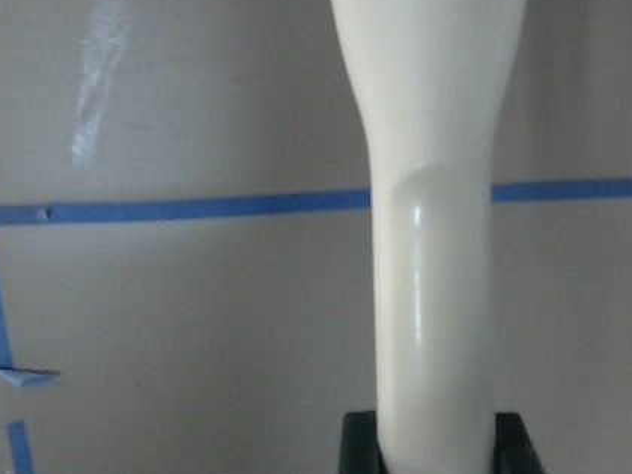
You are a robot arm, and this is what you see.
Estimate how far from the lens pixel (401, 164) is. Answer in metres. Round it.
Around 0.13 m.
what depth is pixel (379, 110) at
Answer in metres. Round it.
Around 0.13 m.
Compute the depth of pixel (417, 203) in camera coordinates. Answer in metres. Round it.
Around 0.13 m.
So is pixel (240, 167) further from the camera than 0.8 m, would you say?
No.
